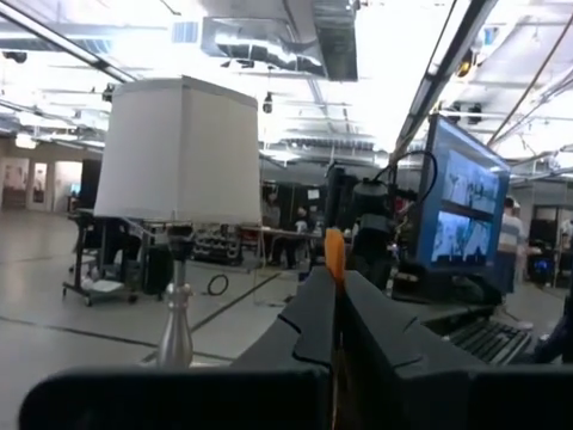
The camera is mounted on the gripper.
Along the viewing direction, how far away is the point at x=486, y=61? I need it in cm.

Approximately 406.7 cm

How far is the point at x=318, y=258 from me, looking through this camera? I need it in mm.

Approximately 630 mm

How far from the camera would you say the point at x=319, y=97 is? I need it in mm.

Approximately 4963 mm

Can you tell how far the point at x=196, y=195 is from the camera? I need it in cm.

Approximately 52.7 cm

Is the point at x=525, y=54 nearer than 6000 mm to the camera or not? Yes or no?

Yes

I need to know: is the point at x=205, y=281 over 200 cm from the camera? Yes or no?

Yes

